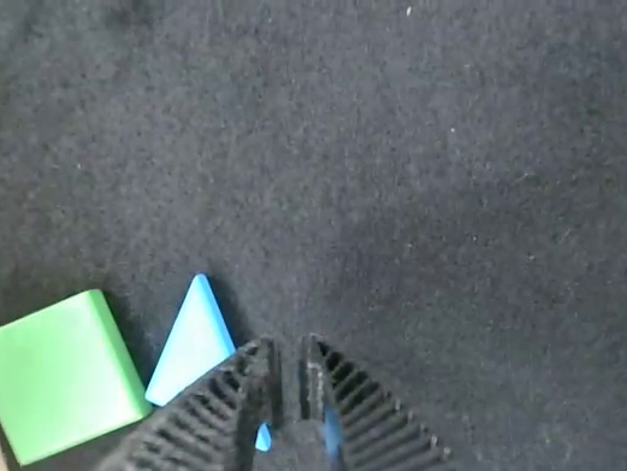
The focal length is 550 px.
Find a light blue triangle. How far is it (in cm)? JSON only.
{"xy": [200, 343], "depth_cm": 14.1}
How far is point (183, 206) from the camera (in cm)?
14.6
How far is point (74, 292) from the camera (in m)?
0.150
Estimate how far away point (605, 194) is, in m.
0.139
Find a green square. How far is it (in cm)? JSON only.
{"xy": [60, 380], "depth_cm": 14.2}
